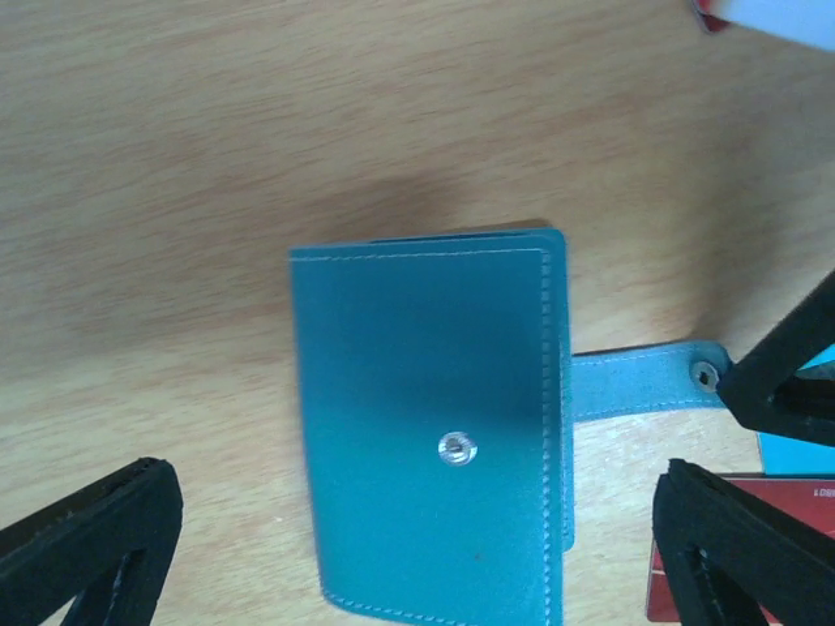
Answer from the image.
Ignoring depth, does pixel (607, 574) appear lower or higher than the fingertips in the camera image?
lower
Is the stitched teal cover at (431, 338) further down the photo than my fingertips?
no
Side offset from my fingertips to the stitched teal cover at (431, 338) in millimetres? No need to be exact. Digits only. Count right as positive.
3
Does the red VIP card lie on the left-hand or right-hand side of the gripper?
right
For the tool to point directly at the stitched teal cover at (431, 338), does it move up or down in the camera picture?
up
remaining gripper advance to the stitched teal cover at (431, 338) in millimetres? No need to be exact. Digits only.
40
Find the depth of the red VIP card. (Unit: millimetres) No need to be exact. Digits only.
171
